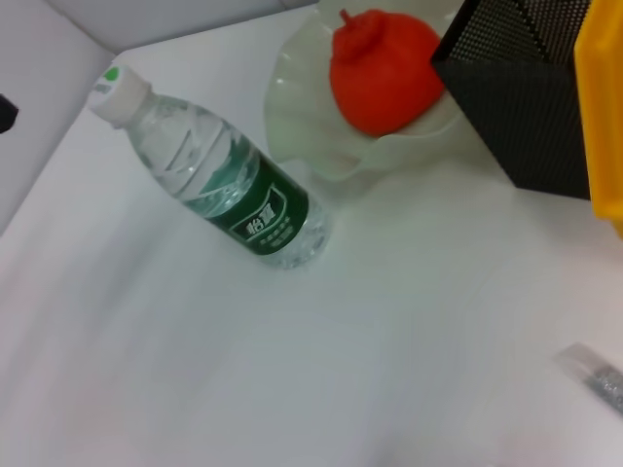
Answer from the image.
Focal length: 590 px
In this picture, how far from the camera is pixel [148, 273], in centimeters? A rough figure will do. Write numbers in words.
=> fifty-five centimetres
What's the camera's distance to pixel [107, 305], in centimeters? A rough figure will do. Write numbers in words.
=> fifty-six centimetres
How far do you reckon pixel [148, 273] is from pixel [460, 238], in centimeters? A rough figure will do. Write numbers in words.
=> thirty-one centimetres
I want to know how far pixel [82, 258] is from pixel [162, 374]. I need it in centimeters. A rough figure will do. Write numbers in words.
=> twenty-four centimetres
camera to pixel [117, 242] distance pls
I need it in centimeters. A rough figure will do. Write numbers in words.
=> sixty-one centimetres
